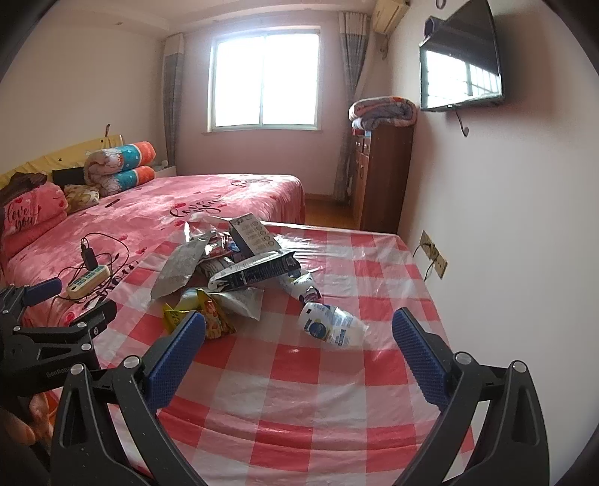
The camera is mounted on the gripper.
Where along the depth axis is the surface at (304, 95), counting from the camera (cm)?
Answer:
Approx. 231.1 centimetres.
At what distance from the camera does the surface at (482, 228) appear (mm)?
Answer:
Approx. 639 millimetres.
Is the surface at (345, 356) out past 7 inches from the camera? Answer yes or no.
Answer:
Yes.
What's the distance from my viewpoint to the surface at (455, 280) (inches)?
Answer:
Approx. 31.5 inches.
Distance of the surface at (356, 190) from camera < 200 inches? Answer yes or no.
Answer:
Yes.
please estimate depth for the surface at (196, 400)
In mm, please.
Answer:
Approx. 201 millimetres.
